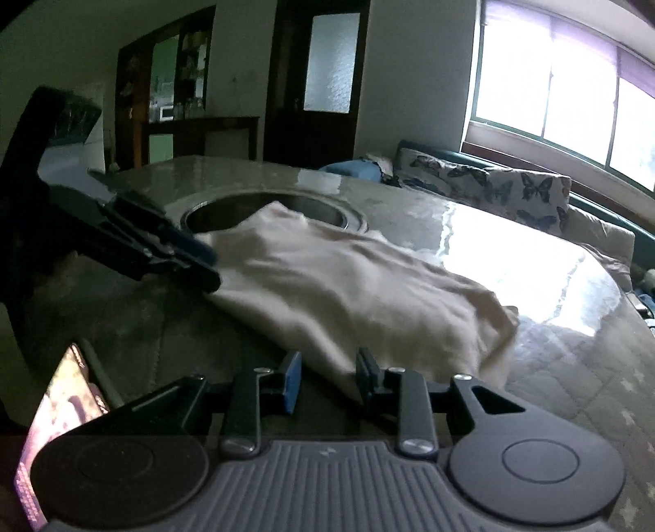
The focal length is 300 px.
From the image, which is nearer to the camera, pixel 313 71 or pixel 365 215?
pixel 365 215

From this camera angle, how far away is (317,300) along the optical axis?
209 mm

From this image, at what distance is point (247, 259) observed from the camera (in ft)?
0.840

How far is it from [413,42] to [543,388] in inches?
91.27

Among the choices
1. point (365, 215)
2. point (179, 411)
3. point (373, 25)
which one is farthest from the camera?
point (373, 25)

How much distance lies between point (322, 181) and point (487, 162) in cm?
165.0

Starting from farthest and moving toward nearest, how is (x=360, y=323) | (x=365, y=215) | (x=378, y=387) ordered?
1. (x=365, y=215)
2. (x=360, y=323)
3. (x=378, y=387)

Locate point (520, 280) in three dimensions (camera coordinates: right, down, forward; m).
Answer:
(0.237, -0.004, 0.323)

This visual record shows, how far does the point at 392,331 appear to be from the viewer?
0.595ft

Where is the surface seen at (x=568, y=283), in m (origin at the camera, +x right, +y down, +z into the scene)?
(0.343, 0.000, 0.335)

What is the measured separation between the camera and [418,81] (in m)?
1.723

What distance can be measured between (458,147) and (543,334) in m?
2.016

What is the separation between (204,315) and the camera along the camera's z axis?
21.4cm

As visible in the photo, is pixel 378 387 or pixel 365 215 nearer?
pixel 378 387

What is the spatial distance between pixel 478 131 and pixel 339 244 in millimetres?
2597

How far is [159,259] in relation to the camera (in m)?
0.174

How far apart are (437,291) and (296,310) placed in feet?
0.364

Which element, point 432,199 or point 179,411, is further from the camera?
point 432,199

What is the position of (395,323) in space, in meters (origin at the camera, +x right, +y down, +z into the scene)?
(0.041, 0.025, 0.185)

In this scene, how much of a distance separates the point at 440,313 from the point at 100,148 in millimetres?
4501

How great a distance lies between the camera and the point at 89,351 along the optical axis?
0.159m

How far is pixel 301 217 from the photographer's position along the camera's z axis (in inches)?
12.86

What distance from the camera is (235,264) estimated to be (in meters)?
0.253
